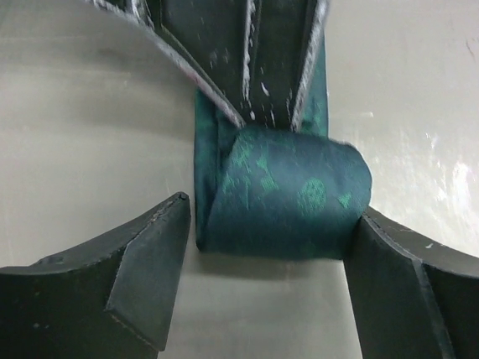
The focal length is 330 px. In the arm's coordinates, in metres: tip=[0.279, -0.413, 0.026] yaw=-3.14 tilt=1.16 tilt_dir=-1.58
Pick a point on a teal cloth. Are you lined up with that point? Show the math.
Teal cloth: at (282, 195)
Where the gripper would land if lowered straight down: (261, 200)
Offset right in the image ~ 0.006 m
Offset up in the image ~ -0.005 m
Image right, in the arm's axes = (cos(yaw), sin(yaw)) = (cos(-3.14), sin(-3.14)) = (-1.000, -0.002)
Image up, in the arm's axes = (-sin(yaw), cos(yaw)) = (0.002, -1.000)
Move = offset right * image right + offset up * image up = 0.006 * (-1.000, -0.002) + (-0.005) * (0.002, -1.000) = (-0.006, 0.005) m
New position = tip + move = (0.279, -0.413) + (-0.006, 0.005) = (0.273, -0.408) m
Length of the move = sqrt((-0.006)**2 + 0.005**2) = 0.008 m
Lined up (within 0.02 m)? 0.008 < 0.02, so yes
